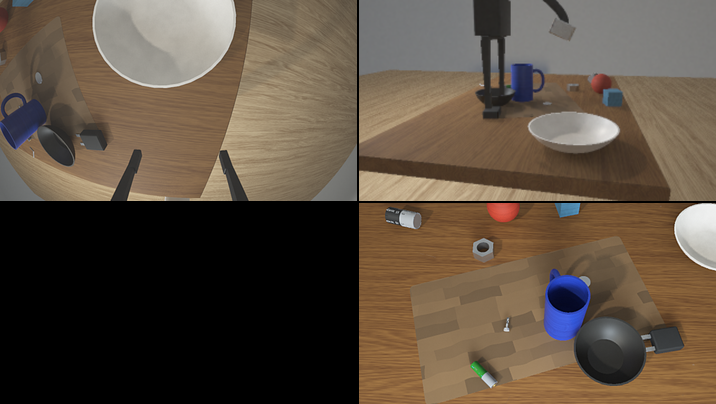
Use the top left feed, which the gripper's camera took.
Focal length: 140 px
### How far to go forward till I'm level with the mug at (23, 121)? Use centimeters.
2.2 cm.

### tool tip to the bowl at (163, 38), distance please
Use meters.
0.140 m.

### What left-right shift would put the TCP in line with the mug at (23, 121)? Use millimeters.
Left by 307 mm.

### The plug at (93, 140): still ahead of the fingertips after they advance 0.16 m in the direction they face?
No.

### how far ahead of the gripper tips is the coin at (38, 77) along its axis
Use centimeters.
8.1 cm.

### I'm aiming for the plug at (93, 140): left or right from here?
Left.

